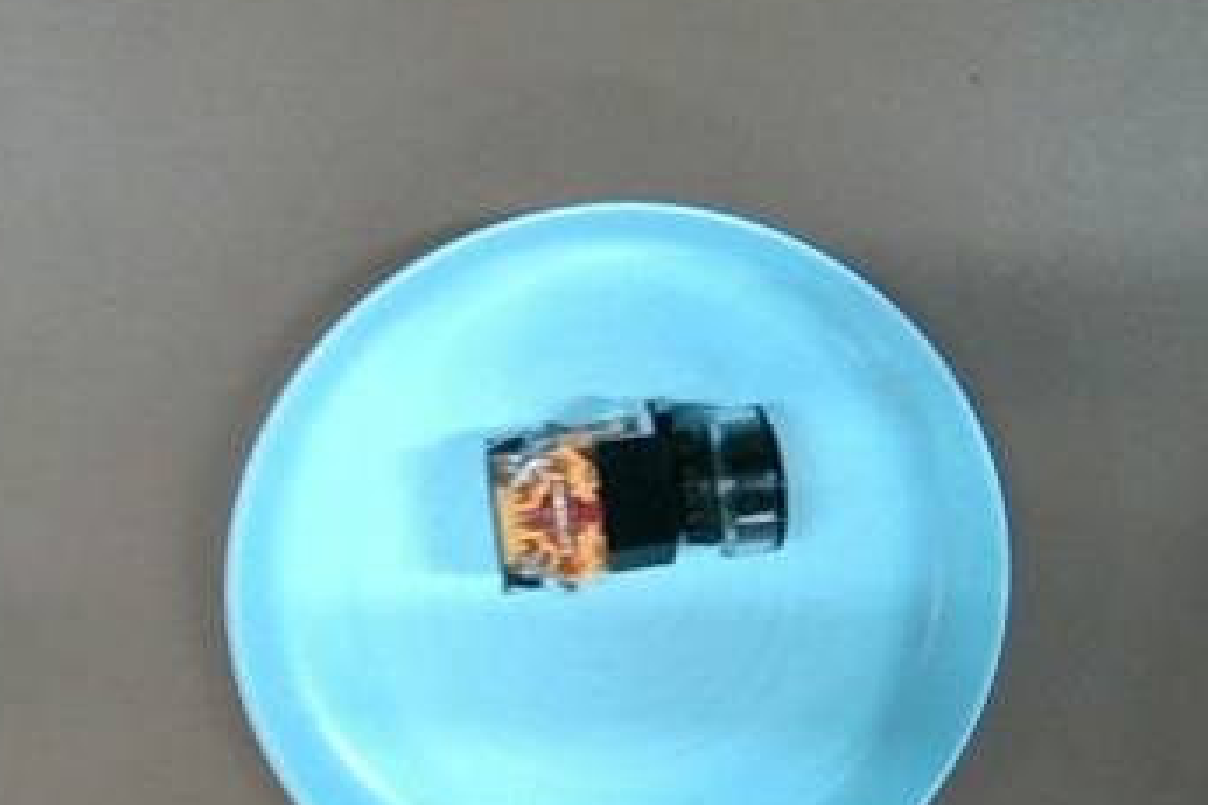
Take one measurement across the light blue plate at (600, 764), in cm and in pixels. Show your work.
True size ~ 18.6 cm
Edge pixels: (229, 579), (1006, 579)
Size in pixels = 1006 - 229 = 777 px
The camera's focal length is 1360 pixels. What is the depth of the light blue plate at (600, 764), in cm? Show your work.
Depth = focal length * true size / size in pixels = 1360 * 18.6 / 777 = 32.6 cm
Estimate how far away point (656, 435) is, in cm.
30.5
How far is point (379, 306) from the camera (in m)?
0.317
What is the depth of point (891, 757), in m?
0.338
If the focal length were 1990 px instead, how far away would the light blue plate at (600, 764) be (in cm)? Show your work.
Depth = focal length * true size / size in pixels = 1990 * 18.6 / 777 = 47.6 cm
